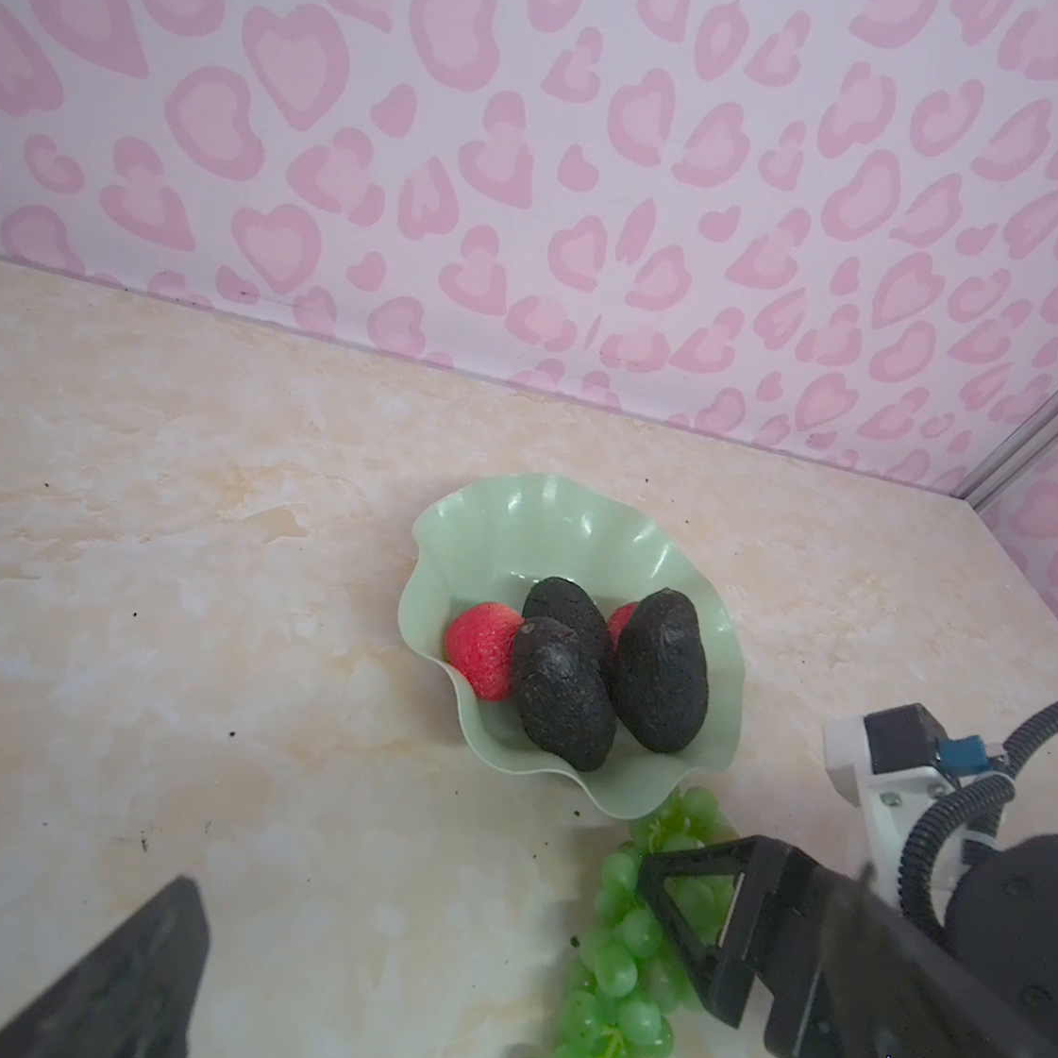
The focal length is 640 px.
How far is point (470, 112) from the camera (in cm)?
50.5
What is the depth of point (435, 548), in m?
0.394
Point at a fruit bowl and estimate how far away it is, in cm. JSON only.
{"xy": [516, 529], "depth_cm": 45.3}
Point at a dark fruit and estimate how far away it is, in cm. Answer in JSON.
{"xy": [561, 690], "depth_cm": 33.4}
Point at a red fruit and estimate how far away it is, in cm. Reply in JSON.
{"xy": [478, 639], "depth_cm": 36.3}
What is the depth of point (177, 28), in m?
0.448
